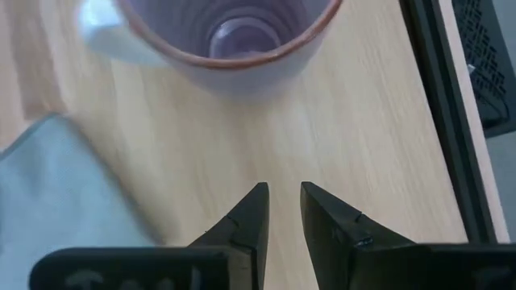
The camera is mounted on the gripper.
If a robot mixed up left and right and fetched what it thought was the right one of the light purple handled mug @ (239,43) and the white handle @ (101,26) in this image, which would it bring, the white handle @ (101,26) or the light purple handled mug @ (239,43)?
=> The white handle
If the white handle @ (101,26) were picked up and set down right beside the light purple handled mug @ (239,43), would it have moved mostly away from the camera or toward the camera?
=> Away from the camera
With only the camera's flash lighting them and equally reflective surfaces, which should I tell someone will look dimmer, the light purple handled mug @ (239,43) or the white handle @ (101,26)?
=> The light purple handled mug
